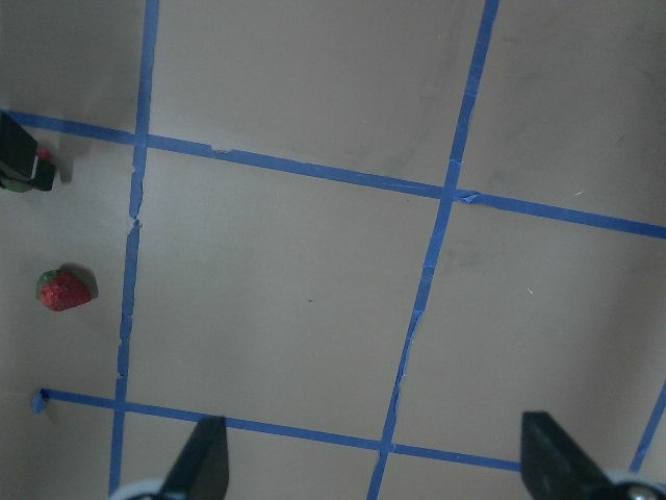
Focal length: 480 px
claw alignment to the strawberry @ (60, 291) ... left: 0.23 m and up: 0.00 m
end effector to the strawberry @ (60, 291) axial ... 0.22 m
